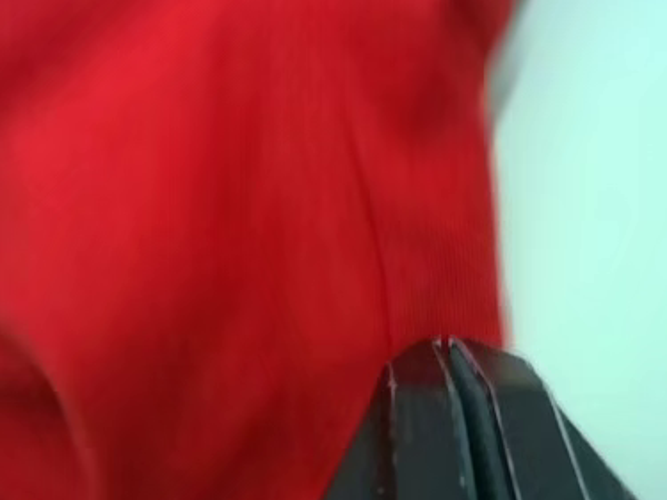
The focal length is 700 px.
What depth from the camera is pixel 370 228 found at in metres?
0.099

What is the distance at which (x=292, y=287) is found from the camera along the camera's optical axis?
0.320ft

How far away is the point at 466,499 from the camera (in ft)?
0.198

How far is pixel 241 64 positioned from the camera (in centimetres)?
9.8

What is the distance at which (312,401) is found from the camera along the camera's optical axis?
9.4 centimetres

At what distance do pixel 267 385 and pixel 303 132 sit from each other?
0.115 feet

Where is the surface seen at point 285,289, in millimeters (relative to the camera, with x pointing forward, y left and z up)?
(97, 7, -6)

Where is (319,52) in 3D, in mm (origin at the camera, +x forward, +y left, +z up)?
(97, 2, 26)

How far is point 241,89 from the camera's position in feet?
0.323

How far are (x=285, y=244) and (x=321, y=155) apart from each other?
0.044 feet

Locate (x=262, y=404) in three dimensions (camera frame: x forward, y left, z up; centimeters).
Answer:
(9.4, 1.0, -2.1)

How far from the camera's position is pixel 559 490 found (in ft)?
0.202

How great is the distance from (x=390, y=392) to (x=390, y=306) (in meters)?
0.024

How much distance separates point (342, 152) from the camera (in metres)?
0.099

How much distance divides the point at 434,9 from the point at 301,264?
3.8cm

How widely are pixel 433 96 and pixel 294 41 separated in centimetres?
2.0

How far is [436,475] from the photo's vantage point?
0.204 ft
